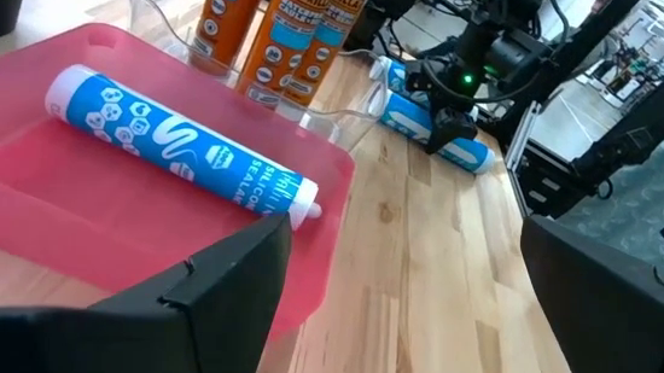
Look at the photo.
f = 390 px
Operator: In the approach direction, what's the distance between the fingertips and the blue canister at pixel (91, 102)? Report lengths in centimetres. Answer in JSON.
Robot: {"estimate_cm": 20.6}
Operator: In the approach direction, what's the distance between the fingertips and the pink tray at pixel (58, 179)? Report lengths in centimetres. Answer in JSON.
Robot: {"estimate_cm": 17.1}
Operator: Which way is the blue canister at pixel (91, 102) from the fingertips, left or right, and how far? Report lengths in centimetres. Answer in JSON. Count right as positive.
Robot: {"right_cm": -23.8}
